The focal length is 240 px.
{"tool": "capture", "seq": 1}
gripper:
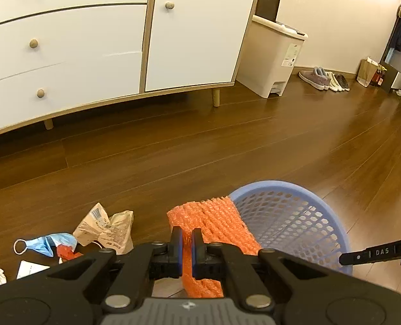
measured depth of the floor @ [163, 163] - 684 mm
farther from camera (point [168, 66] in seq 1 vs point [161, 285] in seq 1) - Point [168, 66] in seq 1
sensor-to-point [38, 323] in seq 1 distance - 42 mm
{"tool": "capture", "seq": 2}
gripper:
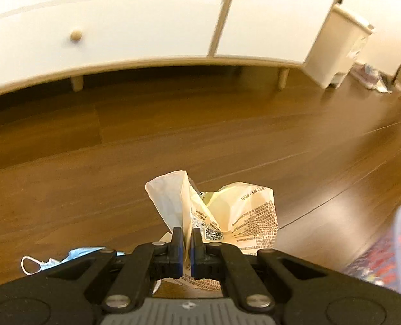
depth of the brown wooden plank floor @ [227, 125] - 547 mm
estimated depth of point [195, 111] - 551 mm
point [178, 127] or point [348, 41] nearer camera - Point [178, 127]
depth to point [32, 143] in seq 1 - 647 mm
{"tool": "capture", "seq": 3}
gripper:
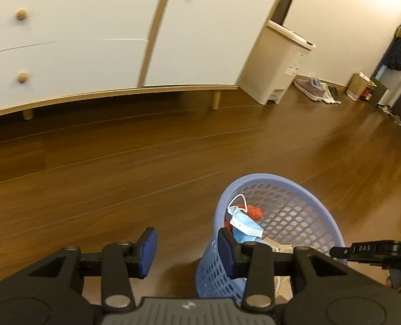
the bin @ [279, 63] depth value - 921 mm
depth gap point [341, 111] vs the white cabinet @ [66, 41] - 1132 mm
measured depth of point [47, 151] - 500 mm
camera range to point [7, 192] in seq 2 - 323 mm
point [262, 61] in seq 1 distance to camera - 1080 mm
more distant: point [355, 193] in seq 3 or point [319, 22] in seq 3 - Point [319, 22] in seq 3
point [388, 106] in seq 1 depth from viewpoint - 1911 mm
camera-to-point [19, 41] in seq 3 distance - 328 mm
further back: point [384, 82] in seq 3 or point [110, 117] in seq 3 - Point [384, 82] in seq 3
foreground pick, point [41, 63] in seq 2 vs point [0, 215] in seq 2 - Point [0, 215] in seq 2
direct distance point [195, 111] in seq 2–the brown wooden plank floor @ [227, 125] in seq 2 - 79 mm
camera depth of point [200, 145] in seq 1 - 777 mm
